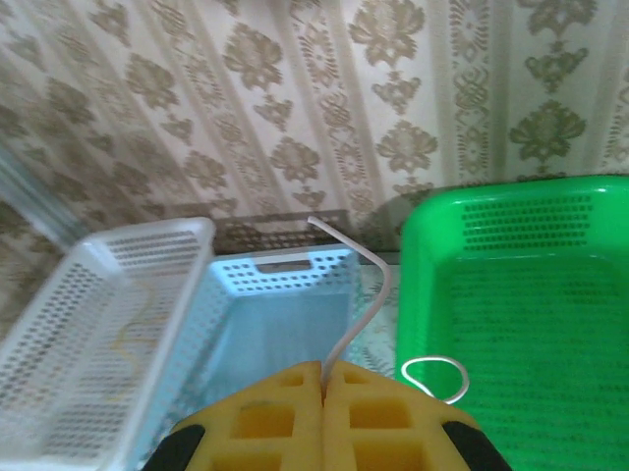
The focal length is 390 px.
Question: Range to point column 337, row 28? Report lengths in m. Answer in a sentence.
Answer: Measured from the camera, point column 337, row 28 is 0.36 m away.

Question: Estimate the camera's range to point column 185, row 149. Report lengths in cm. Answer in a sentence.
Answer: The depth of point column 185, row 149 is 52 cm.

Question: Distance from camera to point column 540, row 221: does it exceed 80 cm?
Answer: nope

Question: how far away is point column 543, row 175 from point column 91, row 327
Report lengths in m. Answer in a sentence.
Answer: Taking depth into account, point column 91, row 327 and point column 543, row 175 are 0.67 m apart.

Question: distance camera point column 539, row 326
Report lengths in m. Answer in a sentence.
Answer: Measured from the camera, point column 539, row 326 is 0.41 m away.

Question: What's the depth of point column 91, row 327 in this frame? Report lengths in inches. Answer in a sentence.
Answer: Point column 91, row 327 has a depth from the camera of 24 in.

